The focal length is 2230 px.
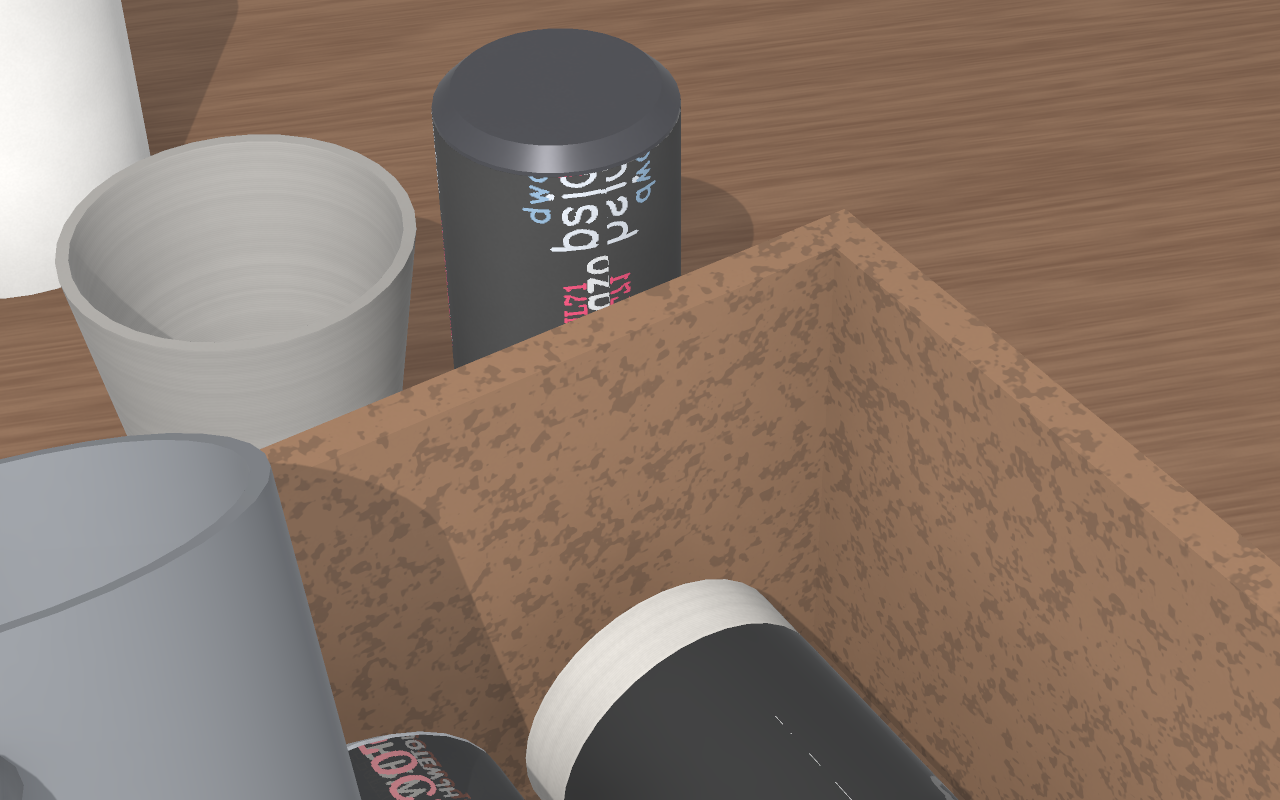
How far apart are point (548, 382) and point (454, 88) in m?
0.08

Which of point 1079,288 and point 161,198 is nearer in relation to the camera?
point 161,198

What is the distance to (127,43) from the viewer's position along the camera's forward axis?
2.079 feet

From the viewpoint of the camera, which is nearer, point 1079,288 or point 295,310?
point 295,310

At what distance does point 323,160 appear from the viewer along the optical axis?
545 millimetres

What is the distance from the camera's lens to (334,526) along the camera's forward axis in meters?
0.42

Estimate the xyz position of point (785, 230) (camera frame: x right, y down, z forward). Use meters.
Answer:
(0.043, -0.050, 0.656)

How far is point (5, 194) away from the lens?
614 millimetres

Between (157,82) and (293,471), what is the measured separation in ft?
1.14

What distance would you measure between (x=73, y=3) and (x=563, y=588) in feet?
0.78

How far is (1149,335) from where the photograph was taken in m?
0.62

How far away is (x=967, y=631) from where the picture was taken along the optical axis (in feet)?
1.52

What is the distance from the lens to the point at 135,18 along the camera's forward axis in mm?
749

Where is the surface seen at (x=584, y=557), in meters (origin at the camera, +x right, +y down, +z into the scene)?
(-0.012, 0.033, 0.463)

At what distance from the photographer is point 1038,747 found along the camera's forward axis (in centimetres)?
45.7

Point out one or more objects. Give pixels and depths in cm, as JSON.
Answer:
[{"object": "cup", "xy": [239, 278], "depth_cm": 56.6}]

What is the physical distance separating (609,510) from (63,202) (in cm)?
23.9

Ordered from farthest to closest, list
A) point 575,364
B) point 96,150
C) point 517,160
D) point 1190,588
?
point 96,150 → point 517,160 → point 575,364 → point 1190,588
